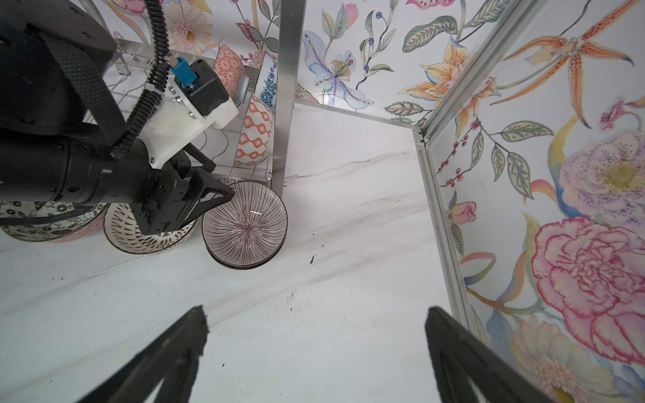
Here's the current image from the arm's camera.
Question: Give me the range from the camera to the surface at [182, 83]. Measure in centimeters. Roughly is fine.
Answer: Somewhere near 19 centimeters.

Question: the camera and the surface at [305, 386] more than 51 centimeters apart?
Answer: no

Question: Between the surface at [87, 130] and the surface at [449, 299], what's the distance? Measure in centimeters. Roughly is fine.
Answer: About 50 centimeters.

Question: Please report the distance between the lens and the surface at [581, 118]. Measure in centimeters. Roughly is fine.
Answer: Estimated at 31 centimeters.

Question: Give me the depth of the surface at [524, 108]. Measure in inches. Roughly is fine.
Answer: It's roughly 15 inches from the lens.

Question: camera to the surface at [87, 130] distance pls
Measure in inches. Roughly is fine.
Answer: I'd say 6 inches.

